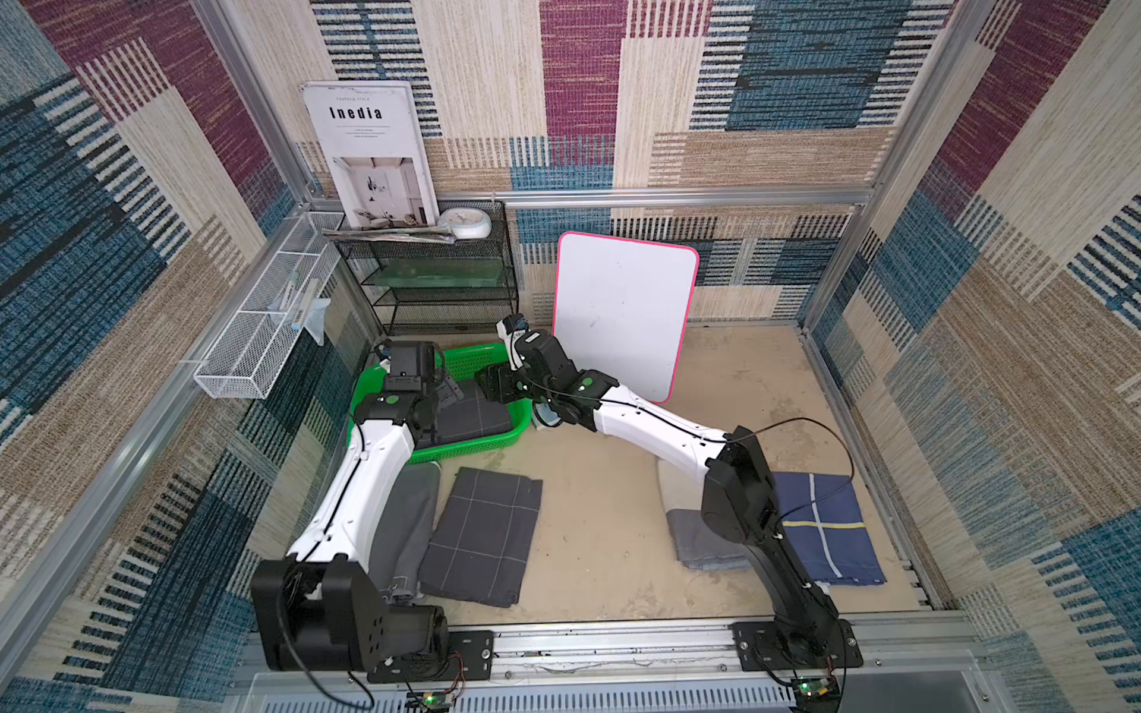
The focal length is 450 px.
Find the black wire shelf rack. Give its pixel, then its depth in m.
(466, 284), 0.953 m
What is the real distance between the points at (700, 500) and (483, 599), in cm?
46.3
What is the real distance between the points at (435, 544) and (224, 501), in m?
0.347
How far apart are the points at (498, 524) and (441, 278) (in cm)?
51.9
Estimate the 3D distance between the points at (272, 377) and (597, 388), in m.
0.500
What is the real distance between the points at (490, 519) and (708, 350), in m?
0.689
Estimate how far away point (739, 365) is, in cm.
115.4
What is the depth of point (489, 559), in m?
0.838
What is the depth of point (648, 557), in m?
0.853
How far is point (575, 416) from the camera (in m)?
0.650
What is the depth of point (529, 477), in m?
0.946
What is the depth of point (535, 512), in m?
0.898
